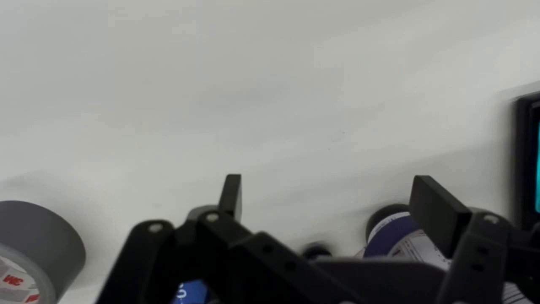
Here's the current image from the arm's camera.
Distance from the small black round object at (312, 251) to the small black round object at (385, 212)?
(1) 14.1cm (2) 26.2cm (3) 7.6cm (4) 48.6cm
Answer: 3
